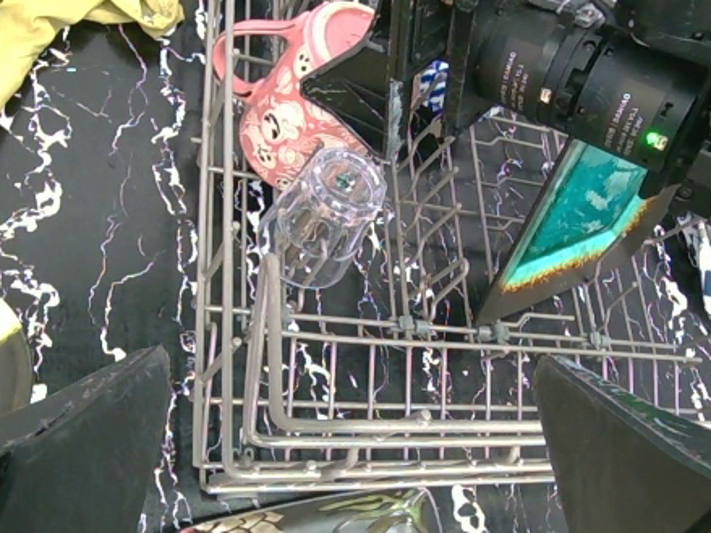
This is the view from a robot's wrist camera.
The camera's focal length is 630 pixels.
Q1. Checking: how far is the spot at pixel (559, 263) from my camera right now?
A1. 52.3 cm

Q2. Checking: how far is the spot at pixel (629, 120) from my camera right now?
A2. 28.8 cm

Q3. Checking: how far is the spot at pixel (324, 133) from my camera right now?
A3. 40.7 cm

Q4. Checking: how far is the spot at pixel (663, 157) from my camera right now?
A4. 29.0 cm

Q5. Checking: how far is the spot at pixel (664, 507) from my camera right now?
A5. 8.6 cm

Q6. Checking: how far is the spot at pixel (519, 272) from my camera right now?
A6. 49.0 cm

